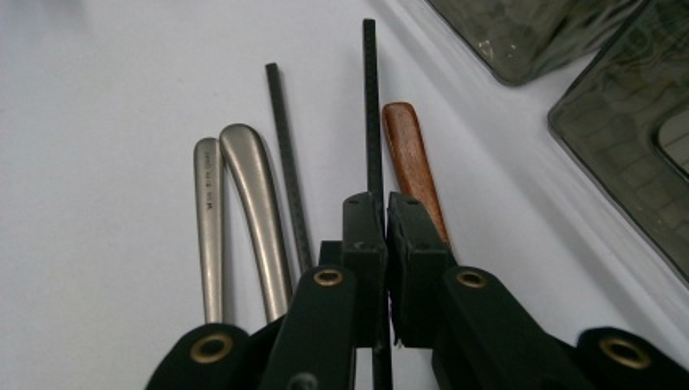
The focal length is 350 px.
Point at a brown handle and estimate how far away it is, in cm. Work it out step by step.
Pixel: (410, 158)
Opposite edges: (396, 179), (429, 170)
Size in pixels = √((429 - 396)² + (179 - 170)²) = 34 px
Actual size ≈ 1.5 cm
Depth = focal length · actual size / size in pixels = 350 · 1.5 / 34 = 15.4 cm
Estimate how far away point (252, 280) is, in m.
0.138
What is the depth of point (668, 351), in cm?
12.7
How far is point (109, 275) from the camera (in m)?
0.140
